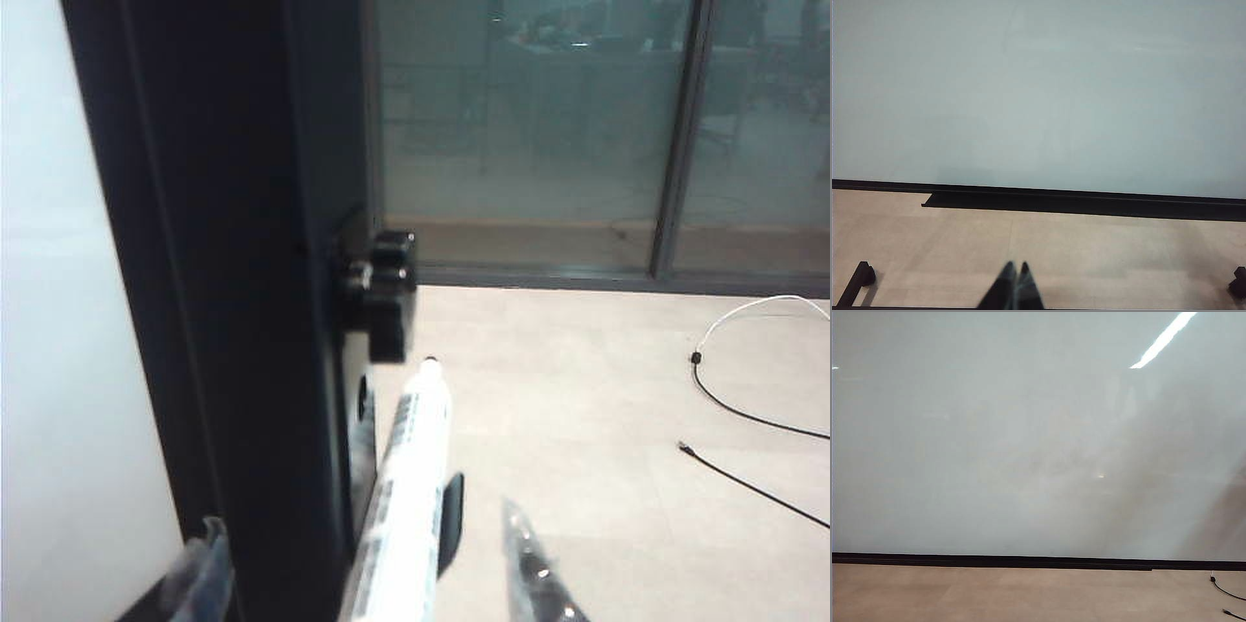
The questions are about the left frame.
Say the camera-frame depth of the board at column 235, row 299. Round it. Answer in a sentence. The camera is 0.08 m from the board at column 235, row 299.
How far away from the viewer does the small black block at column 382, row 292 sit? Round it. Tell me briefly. About 0.09 m.
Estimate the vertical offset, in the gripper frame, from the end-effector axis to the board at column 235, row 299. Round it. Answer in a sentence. Shift 0.04 m up to line up.
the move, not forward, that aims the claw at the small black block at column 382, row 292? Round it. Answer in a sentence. Shift it 0.00 m to the right and 0.04 m up.
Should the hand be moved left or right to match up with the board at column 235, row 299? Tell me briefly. Going by the photo, left.
